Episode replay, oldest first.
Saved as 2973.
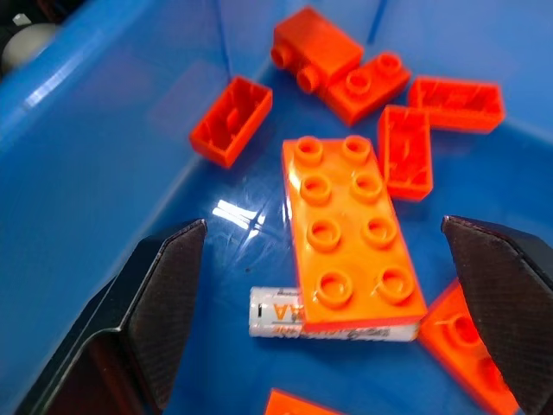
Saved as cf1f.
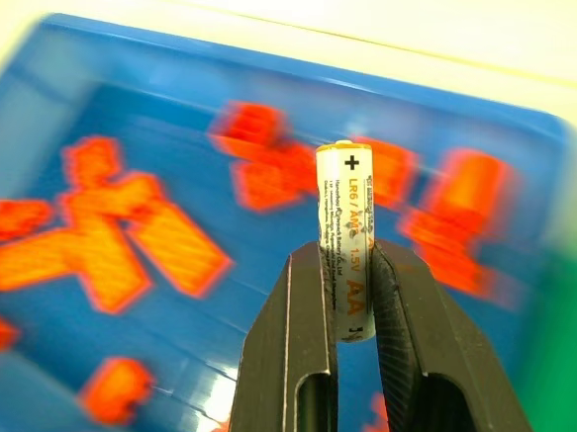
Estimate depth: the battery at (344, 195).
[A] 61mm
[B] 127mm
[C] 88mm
[C]
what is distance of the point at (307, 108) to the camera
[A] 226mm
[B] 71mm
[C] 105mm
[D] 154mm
[A]
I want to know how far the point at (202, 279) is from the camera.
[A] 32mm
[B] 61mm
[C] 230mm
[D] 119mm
[C]
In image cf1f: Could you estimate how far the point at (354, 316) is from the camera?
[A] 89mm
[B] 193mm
[A]
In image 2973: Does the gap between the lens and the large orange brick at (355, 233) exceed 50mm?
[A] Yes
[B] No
[A]
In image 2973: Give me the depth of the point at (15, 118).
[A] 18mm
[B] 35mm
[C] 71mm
[C]
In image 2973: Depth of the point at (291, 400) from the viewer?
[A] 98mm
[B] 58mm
[A]
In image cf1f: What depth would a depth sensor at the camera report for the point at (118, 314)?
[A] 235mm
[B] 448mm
[A]
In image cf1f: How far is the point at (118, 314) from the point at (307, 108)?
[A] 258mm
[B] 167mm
[B]
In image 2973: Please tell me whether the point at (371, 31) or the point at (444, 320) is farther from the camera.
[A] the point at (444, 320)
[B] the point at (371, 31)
[B]
